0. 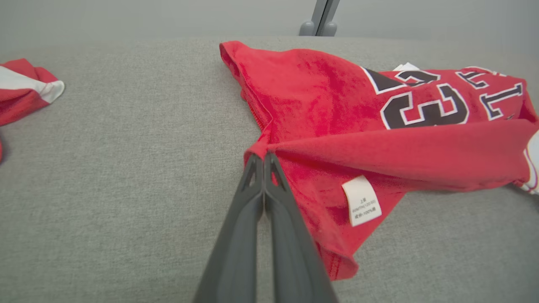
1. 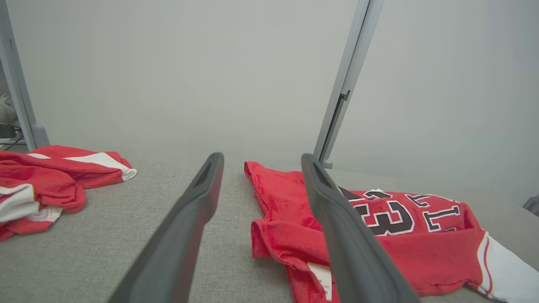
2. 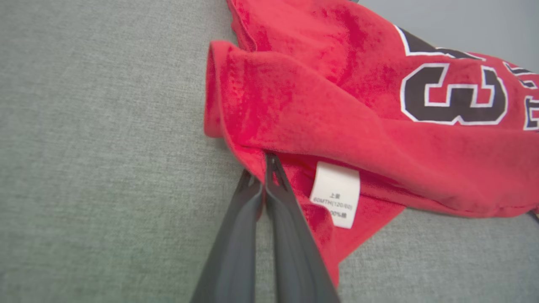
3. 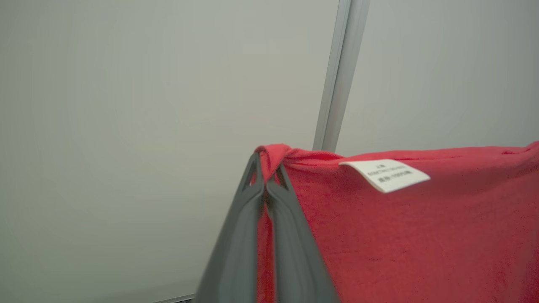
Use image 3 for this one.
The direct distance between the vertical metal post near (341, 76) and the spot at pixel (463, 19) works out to 368mm.
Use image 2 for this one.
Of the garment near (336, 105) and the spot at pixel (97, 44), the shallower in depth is the garment near (336, 105).
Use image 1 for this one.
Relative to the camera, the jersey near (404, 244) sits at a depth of 240mm.
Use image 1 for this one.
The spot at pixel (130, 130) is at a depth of 707mm.
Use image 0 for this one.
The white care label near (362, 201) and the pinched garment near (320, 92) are 120mm apart.
